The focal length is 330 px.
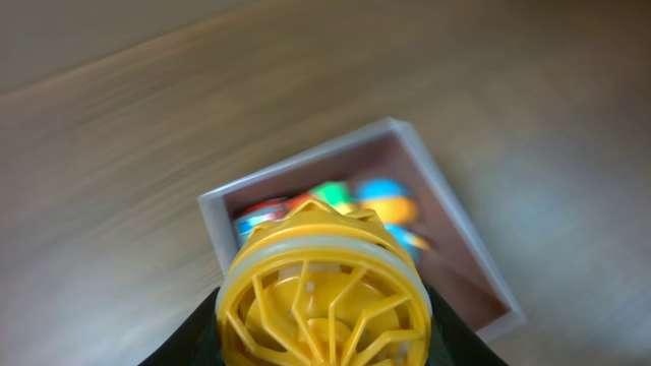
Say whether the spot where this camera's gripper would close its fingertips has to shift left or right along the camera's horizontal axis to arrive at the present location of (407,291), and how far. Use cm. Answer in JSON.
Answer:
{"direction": "right", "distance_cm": 1.9}

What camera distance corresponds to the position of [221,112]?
428 mm

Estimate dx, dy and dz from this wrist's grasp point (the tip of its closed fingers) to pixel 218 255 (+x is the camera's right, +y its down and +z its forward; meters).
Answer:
(-0.115, 0.043, 0.260)

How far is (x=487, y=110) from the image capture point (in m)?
0.429

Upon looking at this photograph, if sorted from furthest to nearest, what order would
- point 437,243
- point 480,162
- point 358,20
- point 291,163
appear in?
point 358,20, point 480,162, point 437,243, point 291,163

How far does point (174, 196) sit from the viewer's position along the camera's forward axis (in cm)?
38.3

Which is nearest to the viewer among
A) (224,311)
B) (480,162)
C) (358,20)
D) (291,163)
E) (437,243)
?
(224,311)

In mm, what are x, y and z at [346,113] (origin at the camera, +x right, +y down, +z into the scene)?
(26, -91, 427)

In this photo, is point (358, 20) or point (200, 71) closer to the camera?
point (200, 71)

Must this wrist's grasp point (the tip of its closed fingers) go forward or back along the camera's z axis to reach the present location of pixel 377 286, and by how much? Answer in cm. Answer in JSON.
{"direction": "back", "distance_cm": 2.0}

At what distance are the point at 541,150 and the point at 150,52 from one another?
0.542 m

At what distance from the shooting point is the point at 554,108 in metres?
0.430

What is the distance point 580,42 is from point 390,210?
0.415m

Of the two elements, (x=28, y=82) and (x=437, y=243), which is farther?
(x=28, y=82)

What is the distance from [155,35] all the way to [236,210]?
0.336 meters

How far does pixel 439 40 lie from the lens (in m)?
0.476

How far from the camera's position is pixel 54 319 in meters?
0.331

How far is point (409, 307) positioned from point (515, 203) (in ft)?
1.199

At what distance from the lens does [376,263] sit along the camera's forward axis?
73 millimetres

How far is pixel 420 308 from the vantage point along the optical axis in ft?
0.232

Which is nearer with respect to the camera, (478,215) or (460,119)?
(478,215)

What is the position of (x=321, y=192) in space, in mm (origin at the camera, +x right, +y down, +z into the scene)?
(-4, 8, 329)

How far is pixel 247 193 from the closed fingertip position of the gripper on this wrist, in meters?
0.221

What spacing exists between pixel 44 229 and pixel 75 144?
0.109m

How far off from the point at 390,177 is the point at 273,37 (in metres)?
0.277

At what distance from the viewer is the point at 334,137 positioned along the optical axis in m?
0.412

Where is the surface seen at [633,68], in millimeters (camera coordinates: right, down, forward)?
(427, -161, 455)
